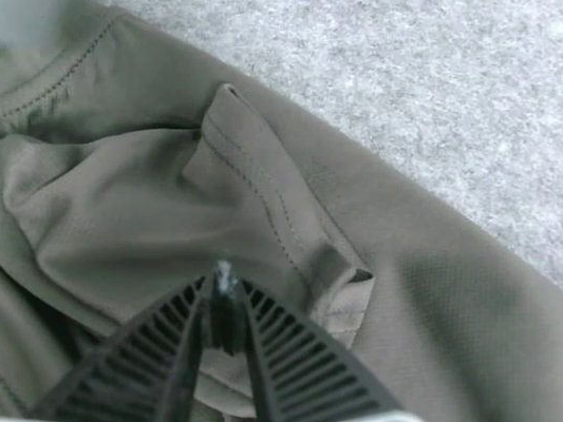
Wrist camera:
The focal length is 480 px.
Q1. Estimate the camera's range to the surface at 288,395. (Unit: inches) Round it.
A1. About 3 inches.

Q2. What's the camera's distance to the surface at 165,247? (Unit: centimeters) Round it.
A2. About 16 centimeters.

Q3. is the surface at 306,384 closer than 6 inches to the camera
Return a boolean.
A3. True

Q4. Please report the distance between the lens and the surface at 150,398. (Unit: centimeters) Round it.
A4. About 8 centimeters.

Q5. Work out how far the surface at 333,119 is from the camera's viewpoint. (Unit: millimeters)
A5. About 203 millimeters.

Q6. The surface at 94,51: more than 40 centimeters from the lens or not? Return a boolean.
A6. False

